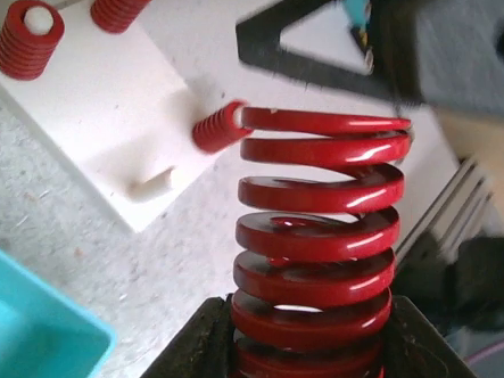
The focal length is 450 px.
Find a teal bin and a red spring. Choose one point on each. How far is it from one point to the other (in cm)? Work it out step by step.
Teal bin: at (19, 348), depth ≈ 26.3 cm
Red spring: at (313, 274), depth ≈ 8.2 cm
Difference across the image ≈ 19.6 cm
Depth difference = 26.3 − 8.2 = 18.1 cm
Straight-line distance = √(difference across the image² + depth difference²) = √(19.6² + 18.1²) = 26.7 cm
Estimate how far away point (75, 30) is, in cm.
32.7
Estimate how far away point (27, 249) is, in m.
0.284
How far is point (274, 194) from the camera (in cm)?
8.2
